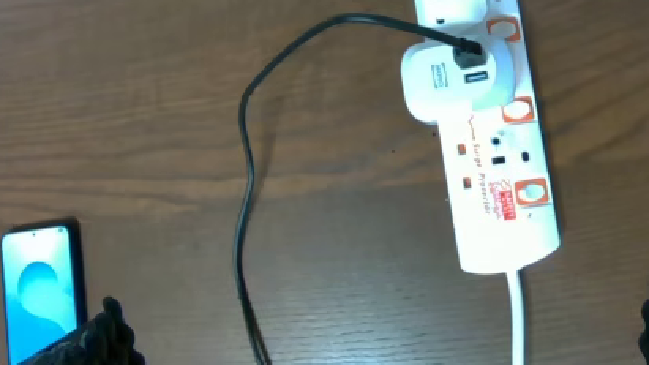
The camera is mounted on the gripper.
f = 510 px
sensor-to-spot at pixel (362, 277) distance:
37.6 centimetres.
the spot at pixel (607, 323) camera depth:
32.4 centimetres.
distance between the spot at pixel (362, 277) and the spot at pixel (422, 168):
9.0 centimetres.
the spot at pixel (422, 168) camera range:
36.3 centimetres.
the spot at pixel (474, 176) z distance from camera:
32.6 centimetres.
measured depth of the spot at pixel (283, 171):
39.7 centimetres.
